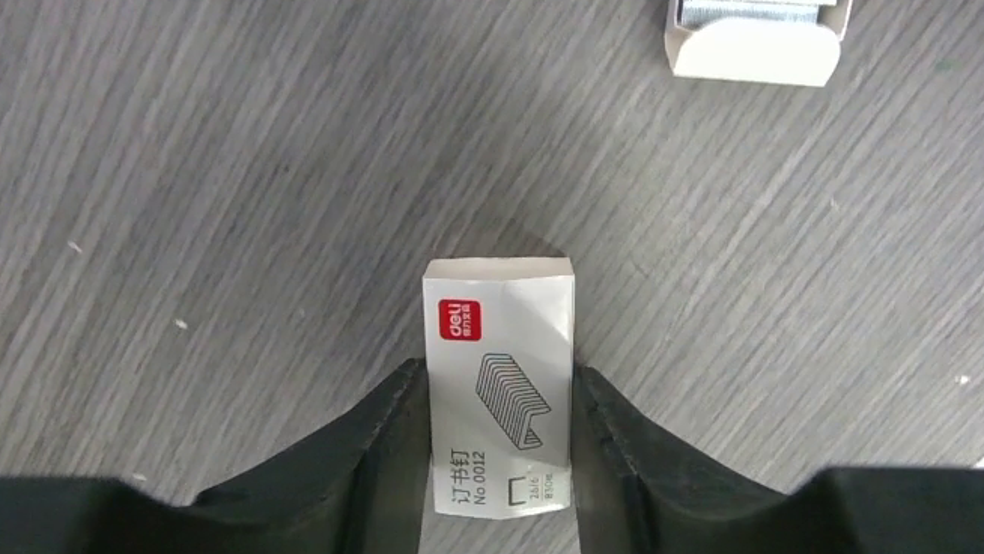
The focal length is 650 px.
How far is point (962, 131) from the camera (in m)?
0.136
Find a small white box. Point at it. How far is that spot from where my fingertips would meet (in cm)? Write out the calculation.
Where the fingertips would meet: at (499, 372), depth ≈ 14.9 cm
Small white box: at (498, 298), depth ≈ 12.7 cm
Forward = object depth − fingertip depth = 12.7 − 14.9 = -2.2 cm
Right of the fingertips ≈ 0.0 cm
Down from the fingertips ≈ -1.7 cm
Straight-line distance = √(forward² + right² + down²) = √((-2.2)² + 0.0² + (-1.7)²) = 2.8 cm
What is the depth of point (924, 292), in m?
0.147
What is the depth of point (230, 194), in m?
0.138
